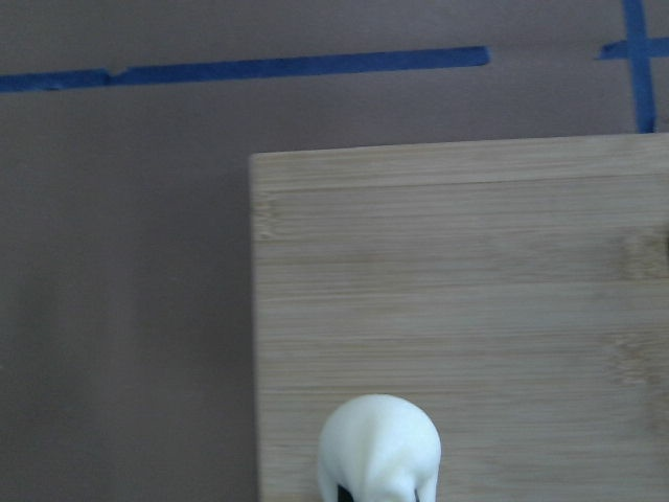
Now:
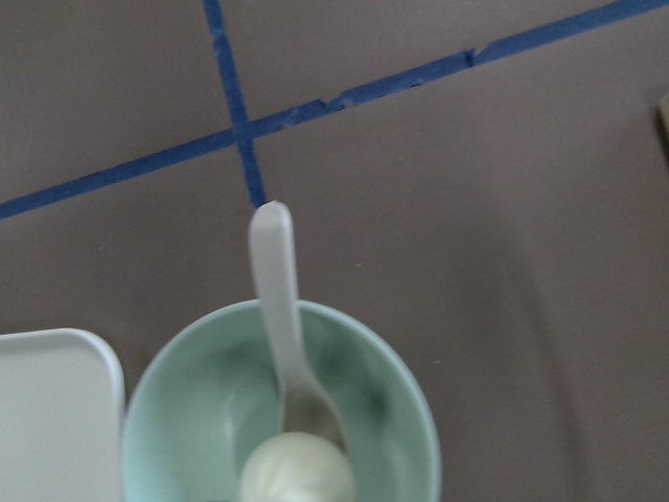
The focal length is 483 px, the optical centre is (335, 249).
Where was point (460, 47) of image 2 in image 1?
[100, 64]
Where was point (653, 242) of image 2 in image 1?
[215, 295]
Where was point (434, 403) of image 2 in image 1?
out of view
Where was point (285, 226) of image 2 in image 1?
out of view
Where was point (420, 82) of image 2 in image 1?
[57, 87]
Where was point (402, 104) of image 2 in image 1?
[35, 104]
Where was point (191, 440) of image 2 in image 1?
out of view
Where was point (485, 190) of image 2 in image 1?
[83, 208]
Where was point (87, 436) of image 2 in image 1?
out of view
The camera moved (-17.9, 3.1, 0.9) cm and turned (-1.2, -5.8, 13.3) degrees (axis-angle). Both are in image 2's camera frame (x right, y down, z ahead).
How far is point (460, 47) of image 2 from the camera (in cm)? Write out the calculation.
Same point in image 1: (100, 64)
Lens distortion: small
Corrected for the turn = (100, 64) rotated by (1.2, 5.8, -13.3) degrees = (121, 113)
Shift in x = 121 - 460 = -339 px
Pixels from centre = 121 - 335 = -214 px
Depth = (focal length · move right - pixels from centre · move ahead) / shift = (483 · (-17.9) - (-214) · 0.9) / (-339) = (-8645.7 - (-192.6)) / (-339) = -8453.1 / (-339) = 24.9 cm
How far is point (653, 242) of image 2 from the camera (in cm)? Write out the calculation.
Same point in image 1: (215, 295)
Lens distortion: small
Corrected for the turn = (215, 295) rotated by (1.2, 5.8, -13.3) degrees = (278, 304)
Shift in x = 278 - 653 = -375 px
Pixels from centre = 278 - 335 = -57 px
Depth = (focal length · move right - pixels from centre · move ahead) / shift = (483 · (-17.9) - (-57) · 0.9) / (-375) = (-8645.7 - (-51.3)) / (-375) = -8594.4 / (-375) = 22.9 cm
